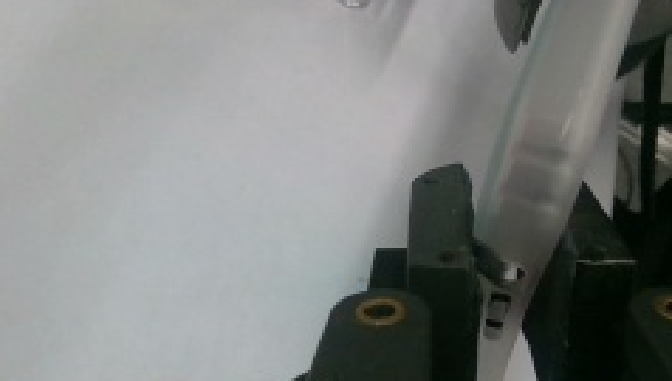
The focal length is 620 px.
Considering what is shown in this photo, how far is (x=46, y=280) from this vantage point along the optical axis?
0.204 meters

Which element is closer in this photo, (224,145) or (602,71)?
(602,71)

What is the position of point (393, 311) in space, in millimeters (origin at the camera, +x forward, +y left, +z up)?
(74, -7, -15)

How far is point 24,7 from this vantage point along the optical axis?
24.3 cm

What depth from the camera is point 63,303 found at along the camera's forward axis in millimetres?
203

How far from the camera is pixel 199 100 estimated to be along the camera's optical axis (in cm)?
25.1

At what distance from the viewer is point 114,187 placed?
0.225 m

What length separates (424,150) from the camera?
27.8 cm

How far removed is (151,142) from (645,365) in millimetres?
204

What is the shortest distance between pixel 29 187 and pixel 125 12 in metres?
0.082

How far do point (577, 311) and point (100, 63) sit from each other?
214 millimetres

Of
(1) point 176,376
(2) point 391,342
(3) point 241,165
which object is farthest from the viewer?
(3) point 241,165

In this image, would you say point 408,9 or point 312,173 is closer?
point 312,173

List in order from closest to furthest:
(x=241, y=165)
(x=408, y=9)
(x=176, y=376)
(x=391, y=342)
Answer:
1. (x=391, y=342)
2. (x=176, y=376)
3. (x=241, y=165)
4. (x=408, y=9)

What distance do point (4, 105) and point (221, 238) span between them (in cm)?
8.3

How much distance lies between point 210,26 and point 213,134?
0.051m

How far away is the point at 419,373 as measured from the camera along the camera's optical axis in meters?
0.061

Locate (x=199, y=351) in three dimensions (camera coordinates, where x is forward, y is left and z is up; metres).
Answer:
(0.209, 0.044, -0.053)

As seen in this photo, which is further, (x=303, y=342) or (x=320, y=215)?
(x=320, y=215)

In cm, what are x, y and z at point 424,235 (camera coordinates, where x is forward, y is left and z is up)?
(8.7, -1.3, -0.7)

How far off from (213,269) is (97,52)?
3.70 inches

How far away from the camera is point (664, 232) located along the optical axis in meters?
0.323

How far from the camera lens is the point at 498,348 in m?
0.090
